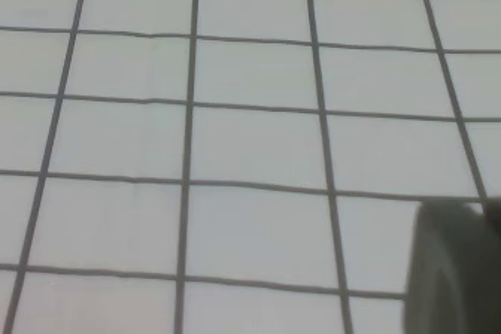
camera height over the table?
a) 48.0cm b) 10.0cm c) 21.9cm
c) 21.9cm
